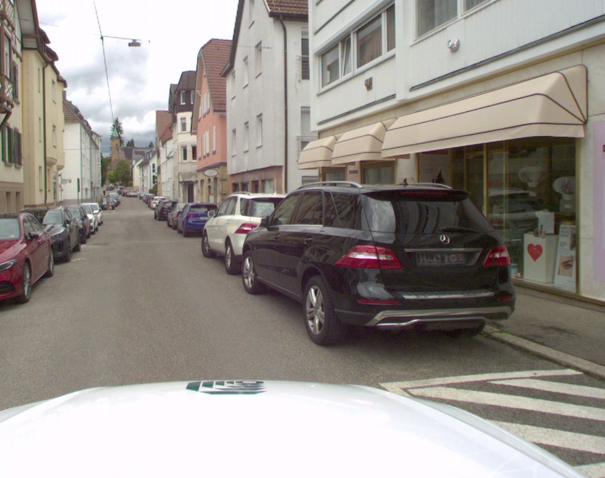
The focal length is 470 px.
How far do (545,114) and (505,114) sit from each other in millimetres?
507

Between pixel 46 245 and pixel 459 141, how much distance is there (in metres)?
7.86

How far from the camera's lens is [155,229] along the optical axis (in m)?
24.3

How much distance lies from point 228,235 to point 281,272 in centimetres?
399

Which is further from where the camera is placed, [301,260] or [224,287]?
[224,287]

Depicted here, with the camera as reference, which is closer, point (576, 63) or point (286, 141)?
point (576, 63)

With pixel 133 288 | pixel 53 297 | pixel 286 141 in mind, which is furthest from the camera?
pixel 286 141

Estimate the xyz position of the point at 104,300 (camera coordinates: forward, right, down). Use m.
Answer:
(7.16, -3.16, 0.97)

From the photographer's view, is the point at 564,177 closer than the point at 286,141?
Yes

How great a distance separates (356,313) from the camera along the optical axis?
462 centimetres

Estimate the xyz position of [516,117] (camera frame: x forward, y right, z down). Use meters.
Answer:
(6.80, 2.76, -1.61)

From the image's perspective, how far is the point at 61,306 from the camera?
6843mm

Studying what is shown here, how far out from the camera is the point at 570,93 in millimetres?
6674

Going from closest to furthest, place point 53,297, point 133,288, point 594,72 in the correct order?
point 594,72 → point 53,297 → point 133,288

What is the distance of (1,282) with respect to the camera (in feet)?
21.2

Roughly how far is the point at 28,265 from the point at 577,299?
8112 millimetres

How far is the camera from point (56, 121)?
30.0 m

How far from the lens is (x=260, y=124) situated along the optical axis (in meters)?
21.8

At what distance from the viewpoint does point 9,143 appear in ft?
64.5

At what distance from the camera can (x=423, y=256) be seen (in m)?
4.84

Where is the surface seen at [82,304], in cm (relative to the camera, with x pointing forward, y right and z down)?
(687, -339, 101)

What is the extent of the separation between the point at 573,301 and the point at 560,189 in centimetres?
157

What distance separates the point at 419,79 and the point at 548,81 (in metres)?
3.53
